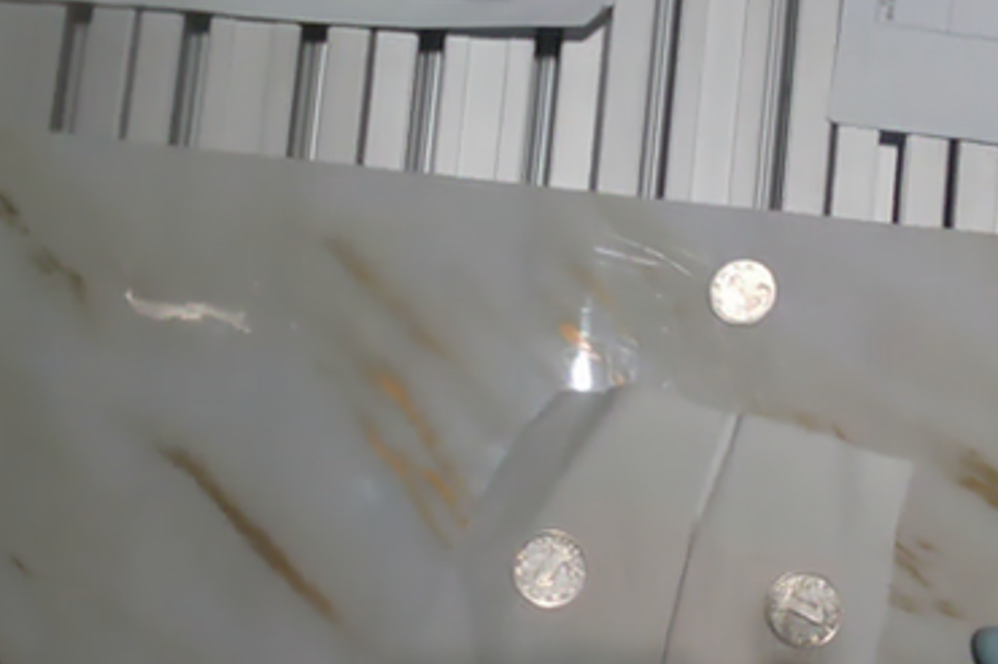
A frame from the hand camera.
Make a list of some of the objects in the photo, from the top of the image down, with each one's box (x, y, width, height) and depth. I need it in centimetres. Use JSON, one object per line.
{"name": "silver coin", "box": [709, 259, 68, 65], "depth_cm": 46.1}
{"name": "silver coin", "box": [512, 529, 73, 81], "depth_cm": 40.1}
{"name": "silver coin", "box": [766, 572, 76, 76], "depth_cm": 40.2}

